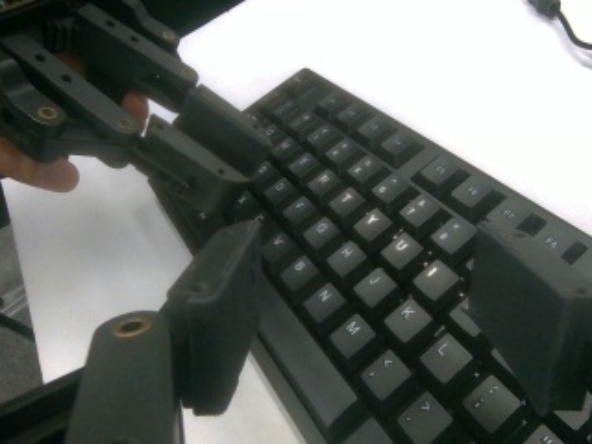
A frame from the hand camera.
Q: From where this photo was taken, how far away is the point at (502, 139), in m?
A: Roughly 0.208 m from the viewpoint.
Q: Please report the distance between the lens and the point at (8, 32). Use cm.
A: Its depth is about 15.1 cm.
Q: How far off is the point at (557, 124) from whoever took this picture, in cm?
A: Roughly 20.2 cm.
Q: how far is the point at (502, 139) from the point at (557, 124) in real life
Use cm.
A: Approximately 3.0 cm.
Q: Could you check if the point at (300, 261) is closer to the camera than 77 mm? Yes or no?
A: No
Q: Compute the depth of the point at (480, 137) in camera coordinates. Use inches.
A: That's 8.4 in.
